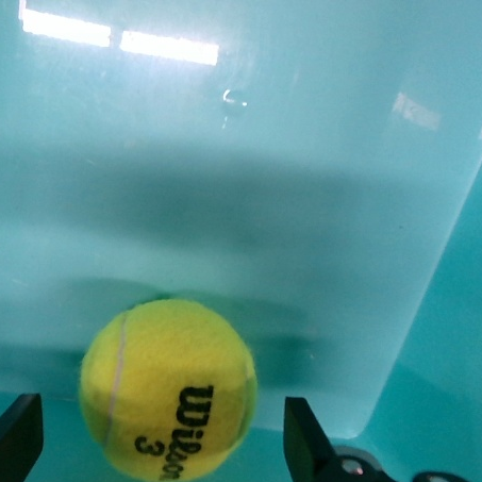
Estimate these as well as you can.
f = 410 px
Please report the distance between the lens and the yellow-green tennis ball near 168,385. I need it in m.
0.140 metres

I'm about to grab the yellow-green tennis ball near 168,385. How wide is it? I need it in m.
0.065 metres

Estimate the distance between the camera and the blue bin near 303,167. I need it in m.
0.173 metres

